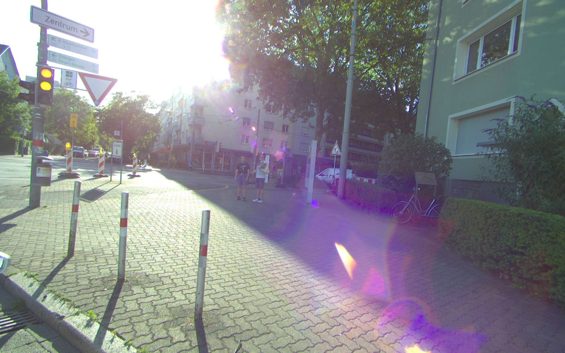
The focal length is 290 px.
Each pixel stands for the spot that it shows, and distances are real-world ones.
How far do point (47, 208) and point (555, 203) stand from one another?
10161mm

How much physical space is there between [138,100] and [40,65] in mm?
38263

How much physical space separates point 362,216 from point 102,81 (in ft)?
27.3

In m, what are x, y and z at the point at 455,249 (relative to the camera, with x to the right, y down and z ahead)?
(3.40, 1.23, 5.74)

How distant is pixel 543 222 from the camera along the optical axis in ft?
12.1

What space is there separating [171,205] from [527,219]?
803cm

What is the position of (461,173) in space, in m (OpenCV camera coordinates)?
(6.55, -0.38, 10.70)

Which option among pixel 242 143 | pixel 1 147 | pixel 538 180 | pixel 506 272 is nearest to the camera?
pixel 506 272

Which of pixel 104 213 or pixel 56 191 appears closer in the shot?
pixel 104 213

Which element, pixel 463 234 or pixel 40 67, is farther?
pixel 40 67

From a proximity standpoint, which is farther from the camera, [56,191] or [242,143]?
[242,143]

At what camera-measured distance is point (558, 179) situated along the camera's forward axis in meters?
4.62

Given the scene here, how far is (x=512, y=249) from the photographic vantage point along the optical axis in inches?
162

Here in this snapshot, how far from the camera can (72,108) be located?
233 ft

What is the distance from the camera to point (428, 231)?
789 centimetres

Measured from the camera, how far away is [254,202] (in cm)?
1057

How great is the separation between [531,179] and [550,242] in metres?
1.84

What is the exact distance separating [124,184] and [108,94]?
634 centimetres

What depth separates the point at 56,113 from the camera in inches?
2559

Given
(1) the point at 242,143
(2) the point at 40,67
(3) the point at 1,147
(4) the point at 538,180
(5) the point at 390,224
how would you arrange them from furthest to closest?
1. (1) the point at 242,143
2. (3) the point at 1,147
3. (5) the point at 390,224
4. (2) the point at 40,67
5. (4) the point at 538,180

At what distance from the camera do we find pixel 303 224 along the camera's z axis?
7.44 metres

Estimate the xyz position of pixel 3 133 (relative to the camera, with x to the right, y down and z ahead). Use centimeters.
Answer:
(-3475, -601, 3594)

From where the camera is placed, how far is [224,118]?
44.4 metres
